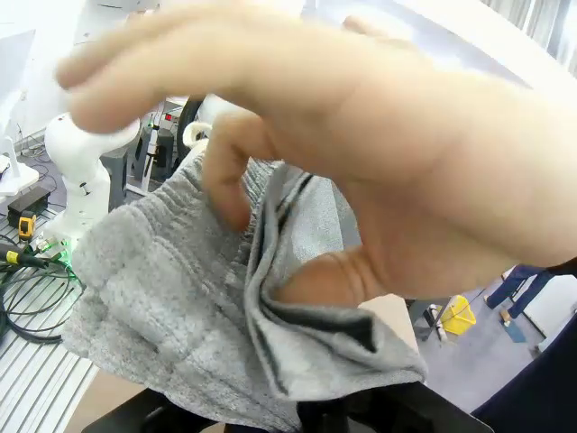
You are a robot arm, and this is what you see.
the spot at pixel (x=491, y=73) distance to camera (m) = 3.47
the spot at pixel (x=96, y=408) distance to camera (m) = 0.34
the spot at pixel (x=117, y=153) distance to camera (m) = 1.99
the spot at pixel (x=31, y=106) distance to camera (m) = 2.21
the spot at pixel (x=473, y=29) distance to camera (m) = 2.88
